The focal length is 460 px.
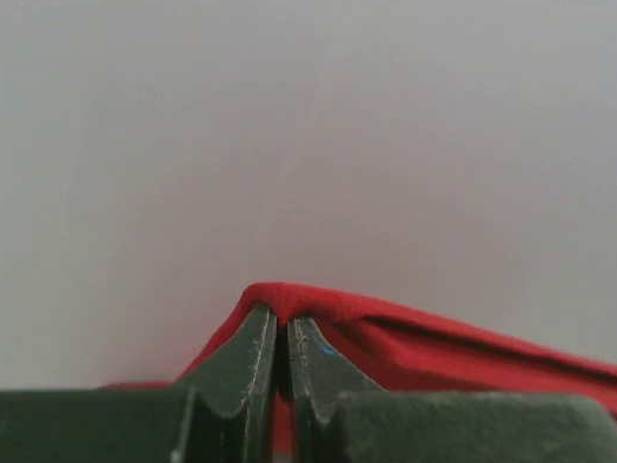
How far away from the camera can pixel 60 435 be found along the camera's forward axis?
30 mm

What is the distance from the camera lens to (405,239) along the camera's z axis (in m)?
0.530

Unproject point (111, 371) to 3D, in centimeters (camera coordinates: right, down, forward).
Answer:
(-24.8, 17.6, 56.0)

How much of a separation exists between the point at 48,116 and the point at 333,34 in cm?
24.7

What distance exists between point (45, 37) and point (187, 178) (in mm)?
158

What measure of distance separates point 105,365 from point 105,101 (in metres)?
0.334

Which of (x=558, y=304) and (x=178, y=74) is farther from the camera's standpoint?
(x=558, y=304)

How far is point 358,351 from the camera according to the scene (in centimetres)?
14.6

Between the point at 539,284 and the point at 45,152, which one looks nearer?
the point at 45,152

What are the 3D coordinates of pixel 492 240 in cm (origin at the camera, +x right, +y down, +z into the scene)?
(21.8, 1.2, 55.6)

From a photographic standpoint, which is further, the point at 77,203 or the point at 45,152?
the point at 77,203

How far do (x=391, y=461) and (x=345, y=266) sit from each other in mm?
504

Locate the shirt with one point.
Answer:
(390, 333)

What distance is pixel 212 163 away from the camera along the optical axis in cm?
43.4

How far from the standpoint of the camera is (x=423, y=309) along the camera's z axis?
0.602 metres

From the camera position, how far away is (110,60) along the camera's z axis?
0.365 m

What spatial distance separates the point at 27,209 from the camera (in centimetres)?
42.1

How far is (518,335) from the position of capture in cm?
67.3
